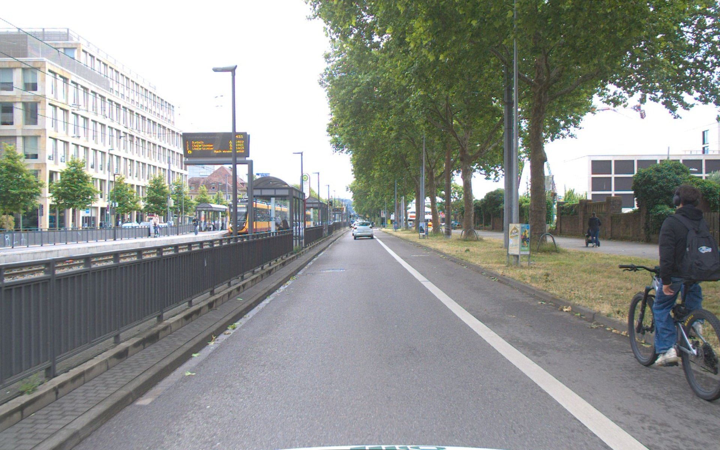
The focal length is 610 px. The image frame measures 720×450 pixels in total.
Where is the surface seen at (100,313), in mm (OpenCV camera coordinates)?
(-2598, 858, 5931)

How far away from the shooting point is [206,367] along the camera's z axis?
641cm

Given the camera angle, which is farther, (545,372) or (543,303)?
(543,303)

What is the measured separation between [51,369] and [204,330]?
3240 millimetres

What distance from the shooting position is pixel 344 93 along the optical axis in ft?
115

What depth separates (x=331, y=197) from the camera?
66.7 meters

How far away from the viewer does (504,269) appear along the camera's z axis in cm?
1600

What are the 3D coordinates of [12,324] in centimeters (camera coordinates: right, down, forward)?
(-260, 72, 445)

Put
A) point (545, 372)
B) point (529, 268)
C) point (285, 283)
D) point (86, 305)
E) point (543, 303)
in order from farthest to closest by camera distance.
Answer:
1. point (529, 268)
2. point (285, 283)
3. point (543, 303)
4. point (545, 372)
5. point (86, 305)

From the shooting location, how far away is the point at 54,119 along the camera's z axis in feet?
235

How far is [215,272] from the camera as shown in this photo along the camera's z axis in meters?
10.8

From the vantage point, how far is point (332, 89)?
36807 mm

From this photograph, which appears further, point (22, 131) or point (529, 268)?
point (22, 131)

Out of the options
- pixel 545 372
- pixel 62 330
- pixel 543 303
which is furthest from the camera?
pixel 543 303

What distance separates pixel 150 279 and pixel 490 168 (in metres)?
52.4

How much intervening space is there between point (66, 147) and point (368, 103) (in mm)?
54524

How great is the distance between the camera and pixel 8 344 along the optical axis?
436 cm

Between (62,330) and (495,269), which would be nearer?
(62,330)

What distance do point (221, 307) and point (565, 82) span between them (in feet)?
67.5

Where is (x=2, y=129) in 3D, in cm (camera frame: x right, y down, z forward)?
(-4181, -1002, 6966)

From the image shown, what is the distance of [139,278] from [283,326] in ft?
8.77

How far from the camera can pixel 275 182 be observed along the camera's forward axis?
28298mm

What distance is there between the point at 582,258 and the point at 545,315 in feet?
36.0
